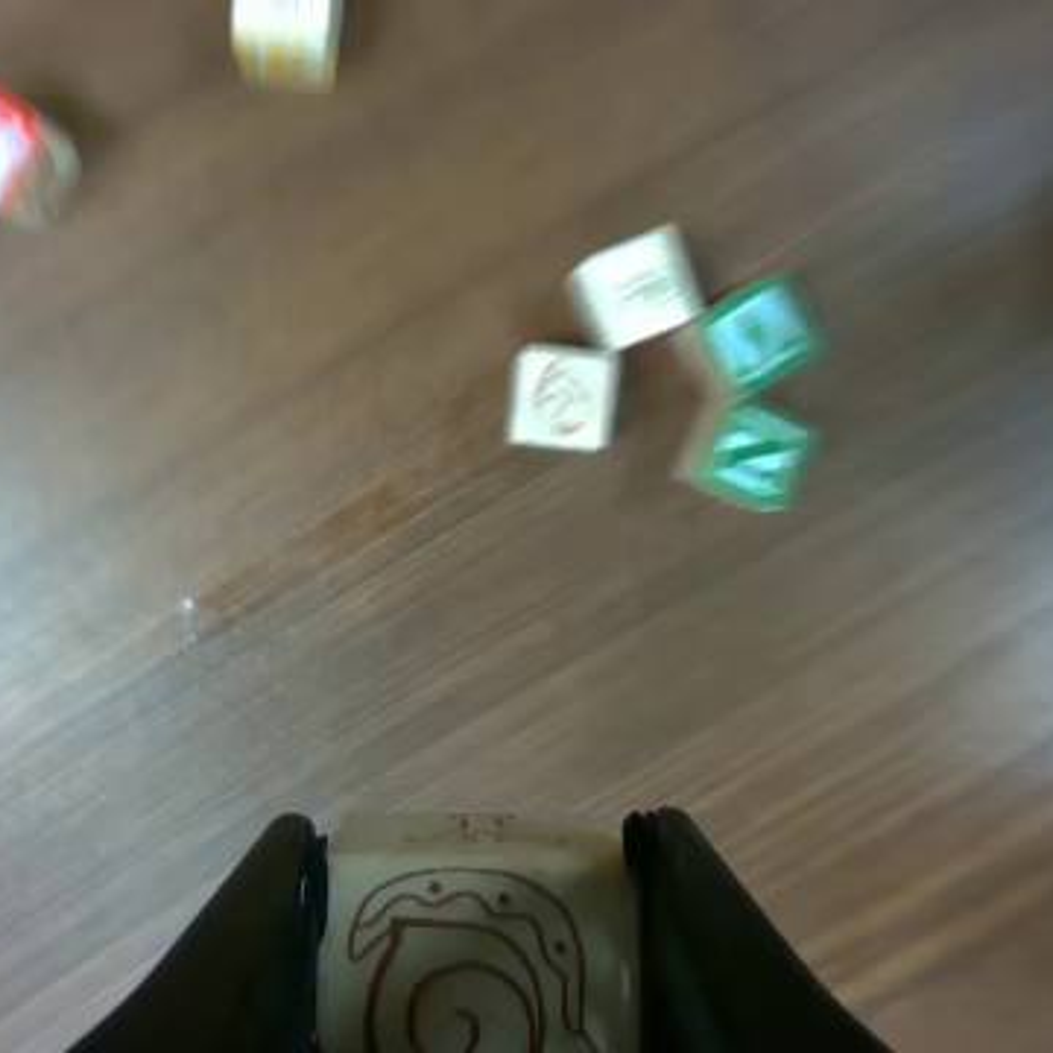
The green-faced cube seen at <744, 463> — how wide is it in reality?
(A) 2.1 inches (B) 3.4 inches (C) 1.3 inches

C

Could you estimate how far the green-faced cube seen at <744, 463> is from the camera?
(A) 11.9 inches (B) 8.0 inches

A

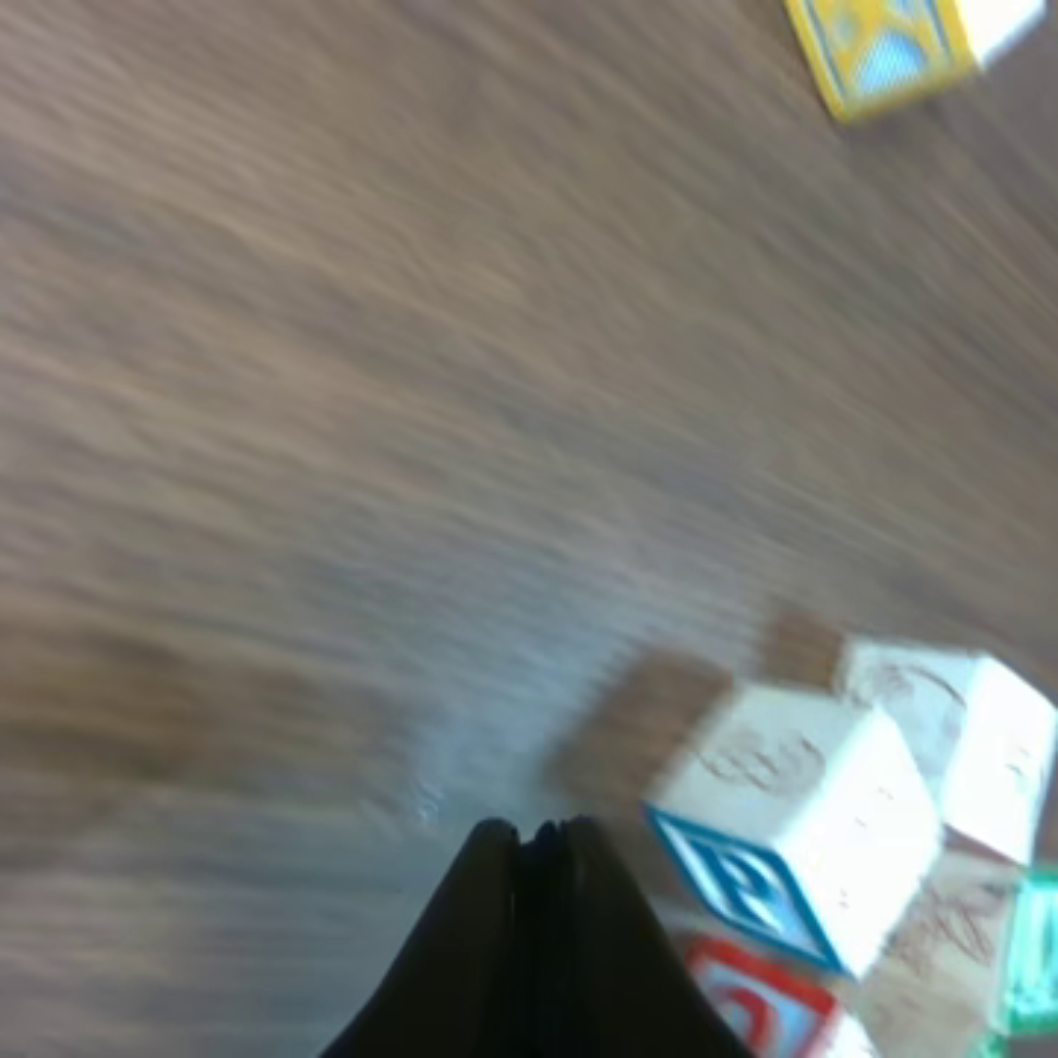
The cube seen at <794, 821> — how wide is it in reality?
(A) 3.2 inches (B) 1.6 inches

B

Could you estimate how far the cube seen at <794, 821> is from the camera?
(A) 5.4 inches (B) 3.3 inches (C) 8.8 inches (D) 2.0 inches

A

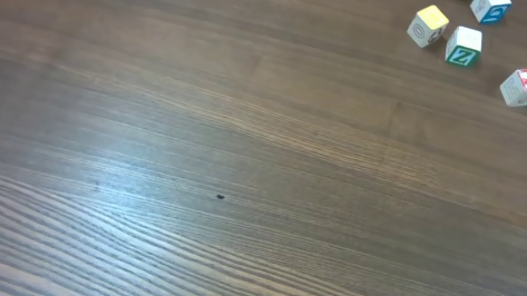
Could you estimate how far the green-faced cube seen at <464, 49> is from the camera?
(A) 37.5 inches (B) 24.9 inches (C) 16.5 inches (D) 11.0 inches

C

